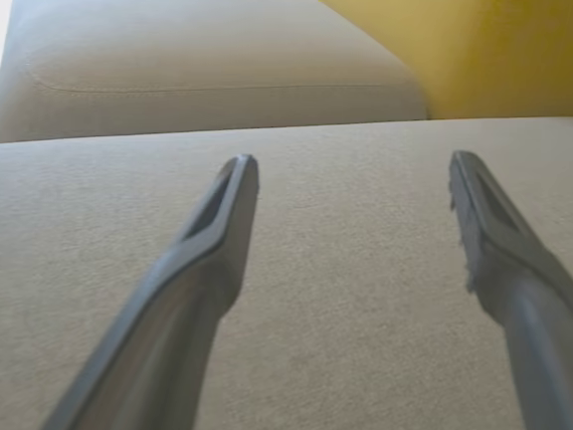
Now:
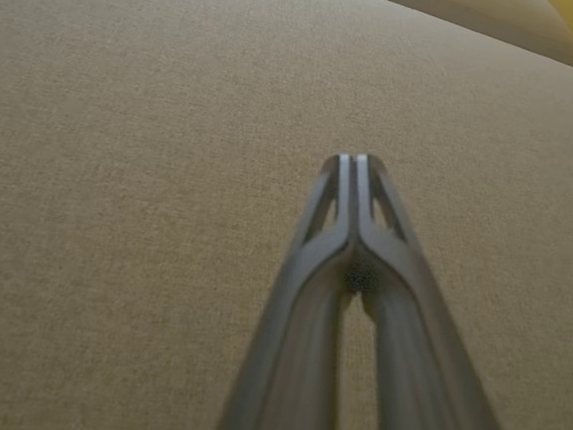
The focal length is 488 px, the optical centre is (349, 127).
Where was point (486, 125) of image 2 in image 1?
[285, 334]
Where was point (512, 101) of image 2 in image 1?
[325, 253]
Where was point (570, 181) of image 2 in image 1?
[423, 371]
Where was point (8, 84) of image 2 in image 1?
out of view
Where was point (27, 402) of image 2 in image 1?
out of view
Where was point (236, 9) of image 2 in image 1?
out of view
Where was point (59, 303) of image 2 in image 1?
out of view
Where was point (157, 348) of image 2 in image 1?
out of view
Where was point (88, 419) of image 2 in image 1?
out of view
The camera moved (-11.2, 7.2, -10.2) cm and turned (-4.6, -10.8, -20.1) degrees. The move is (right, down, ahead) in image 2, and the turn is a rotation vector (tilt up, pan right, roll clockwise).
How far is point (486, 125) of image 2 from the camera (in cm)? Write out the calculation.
In image 1: (285, 334)
Lens distortion: small
With the camera's turn undone = (285, 334) rotated by (4.6, 10.8, 20.1) degrees = (319, 269)
Parallax in x = 319 - 486 = -167 px
Pixels from centre = 319 - 349 = -30 px
Depth = (focal length · move right - pixels from centre · move ahead) / parallax = (488 · (-11.2) - (-30) · (-10.2)) / (-167) = (-5465.6 - 306) / (-167) = -5771.6 / (-167) = 34.6 cm
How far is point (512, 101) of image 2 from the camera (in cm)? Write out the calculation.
In image 1: (325, 253)
Lens distortion: small
With the camera's turn undone = (325, 253) rotated by (4.6, 10.8, 20.1) degrees = (381, 213)
Parallax in x = 381 - 512 = -131 px
Pixels from centre = 381 - 349 = 32 px
Depth = (focal length · move right - pixels from centre · move ahead) / parallax = (488 · (-11.2) - 32 · (-10.2)) / (-131) = (-5465.6 - (-326.4)) / (-131) = -5139.2 / (-131) = 39.2 cm
